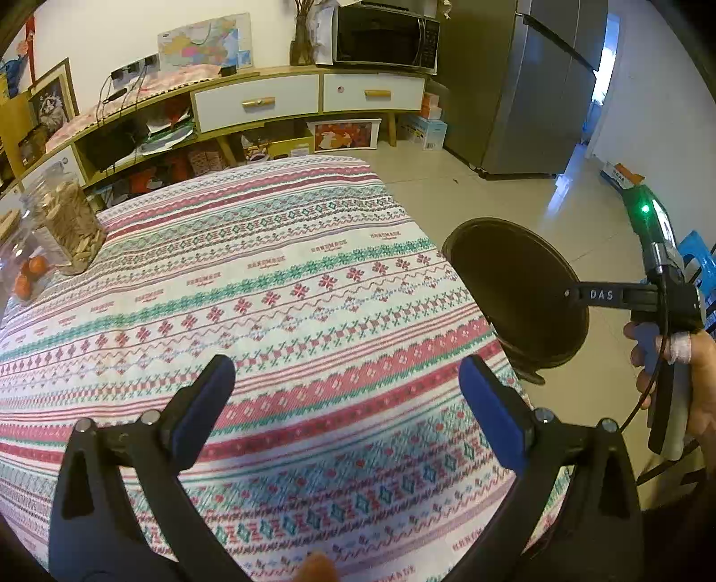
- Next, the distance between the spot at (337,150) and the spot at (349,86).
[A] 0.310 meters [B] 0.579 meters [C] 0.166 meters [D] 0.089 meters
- A
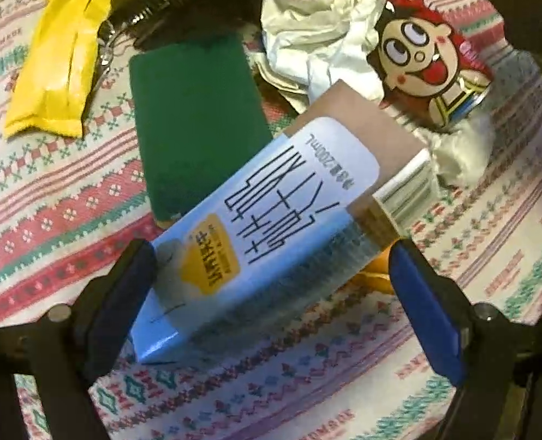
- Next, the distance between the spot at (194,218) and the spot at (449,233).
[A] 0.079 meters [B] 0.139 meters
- B
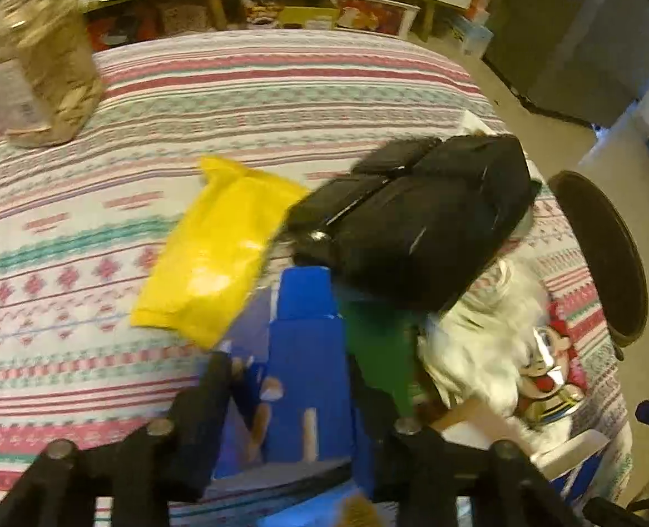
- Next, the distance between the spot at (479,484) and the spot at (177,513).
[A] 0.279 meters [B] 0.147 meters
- B
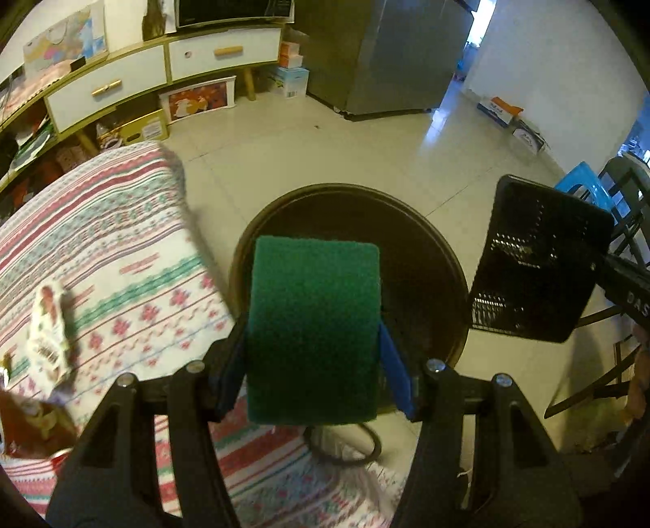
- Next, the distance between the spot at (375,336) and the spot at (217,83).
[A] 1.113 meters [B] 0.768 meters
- A
